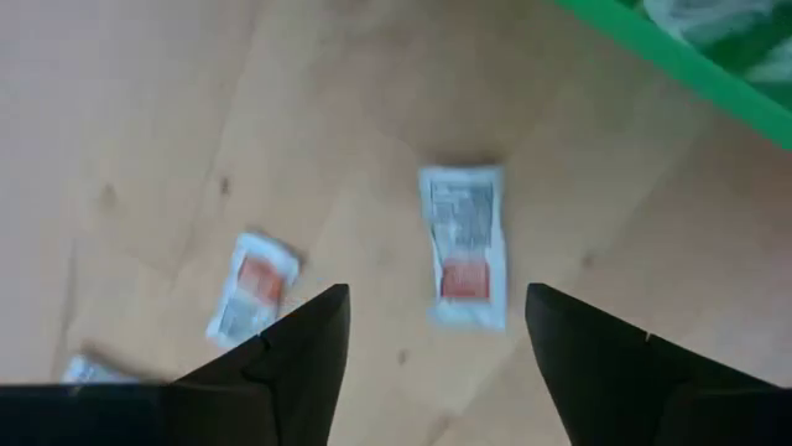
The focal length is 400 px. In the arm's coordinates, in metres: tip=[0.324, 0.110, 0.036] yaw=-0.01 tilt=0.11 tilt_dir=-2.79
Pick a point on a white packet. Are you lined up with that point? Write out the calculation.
White packet: at (460, 191)
Spot straight below the gripper: (438, 240)
Gap right in the picture ≈ 0.007 m
Gap up in the picture ≈ 0.018 m
Picture right, in the arm's axes = (cos(yaw), sin(yaw)) = (cos(-0.01), sin(-0.01)) = (1.000, -0.010)
Picture up, in the arm's axes = (-sin(yaw), cos(yaw)) = (0.010, 1.000)
Move = gap right × picture right + gap up × picture up = 0.007 × (1.000, -0.010) + 0.018 × (0.010, 1.000) = (0.007, 0.018) m
New position = tip + move = (0.324, 0.110) + (0.007, 0.018) = (0.331, 0.128) m
Length of the move = √(0.007² + 0.018²) = 0.019 m
Lined up (within 0.02 m)? 0.019 < 0.02, so yes
